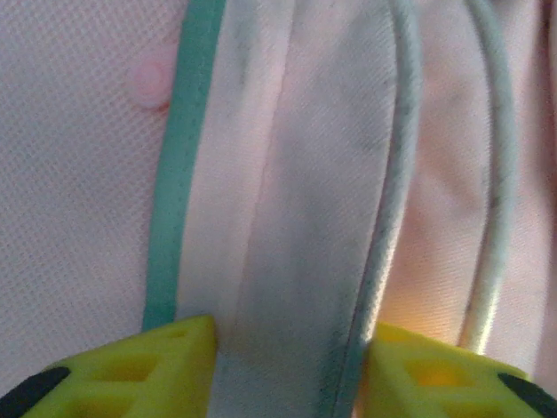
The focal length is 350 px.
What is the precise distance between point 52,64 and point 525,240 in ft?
0.440

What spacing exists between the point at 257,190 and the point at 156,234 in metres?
0.026

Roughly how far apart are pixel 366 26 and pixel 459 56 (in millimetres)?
28

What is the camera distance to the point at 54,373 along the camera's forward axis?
62 mm

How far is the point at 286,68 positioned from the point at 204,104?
21 millimetres

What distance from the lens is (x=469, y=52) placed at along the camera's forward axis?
8.8 cm

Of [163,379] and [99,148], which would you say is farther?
[99,148]

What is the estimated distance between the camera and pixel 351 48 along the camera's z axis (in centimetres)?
7.9

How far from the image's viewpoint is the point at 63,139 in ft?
0.268

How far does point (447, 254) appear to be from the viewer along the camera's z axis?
0.295ft

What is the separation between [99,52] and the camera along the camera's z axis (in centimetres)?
7.8

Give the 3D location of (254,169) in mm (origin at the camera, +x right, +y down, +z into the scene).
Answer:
(-6, -9, 82)

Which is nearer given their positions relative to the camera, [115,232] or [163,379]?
[163,379]

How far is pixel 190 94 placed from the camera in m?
0.078

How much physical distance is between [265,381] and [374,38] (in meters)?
0.086

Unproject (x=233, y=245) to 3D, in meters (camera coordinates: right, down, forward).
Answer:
(-0.011, 0.009, 0.083)

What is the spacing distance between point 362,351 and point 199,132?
61 millimetres

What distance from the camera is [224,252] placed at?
83mm

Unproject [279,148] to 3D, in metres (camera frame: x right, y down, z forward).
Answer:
(0.000, -0.014, 0.083)

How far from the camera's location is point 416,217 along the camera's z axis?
3.59 inches
